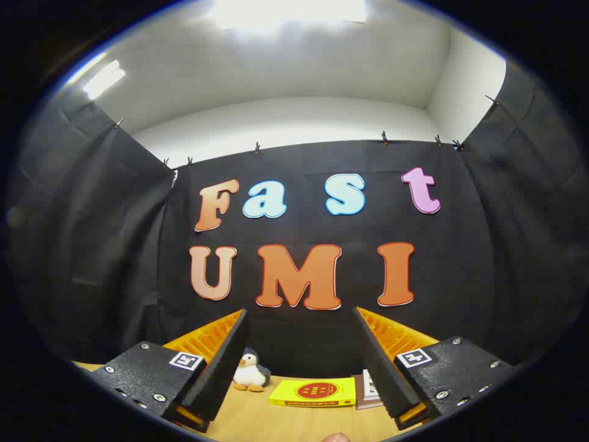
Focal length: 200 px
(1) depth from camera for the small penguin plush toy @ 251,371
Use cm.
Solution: about 49.2 centimeters
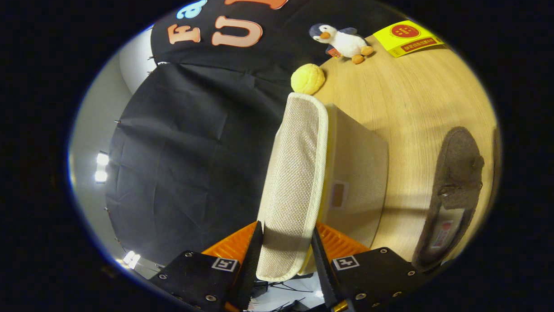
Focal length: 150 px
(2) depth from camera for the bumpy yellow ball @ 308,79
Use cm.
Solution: about 51.5 centimeters
